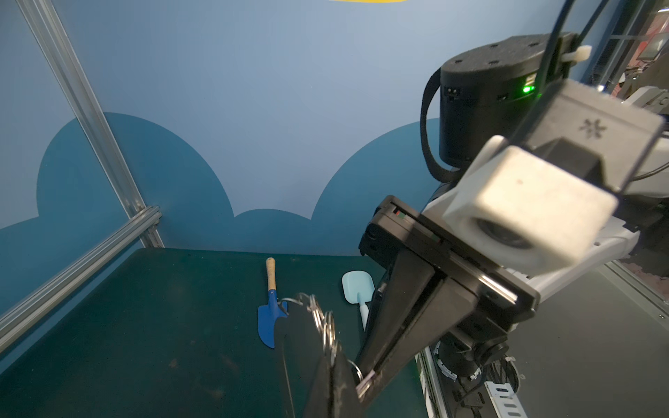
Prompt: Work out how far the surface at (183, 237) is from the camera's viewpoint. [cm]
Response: 67.6cm.

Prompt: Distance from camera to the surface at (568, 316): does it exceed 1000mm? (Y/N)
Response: N.

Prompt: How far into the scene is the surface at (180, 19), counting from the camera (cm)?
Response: 42.5cm.

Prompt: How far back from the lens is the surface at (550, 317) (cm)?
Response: 51.5cm.

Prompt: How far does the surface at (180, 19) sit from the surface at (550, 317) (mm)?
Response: 929mm.

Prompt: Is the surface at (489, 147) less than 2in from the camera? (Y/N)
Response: N.

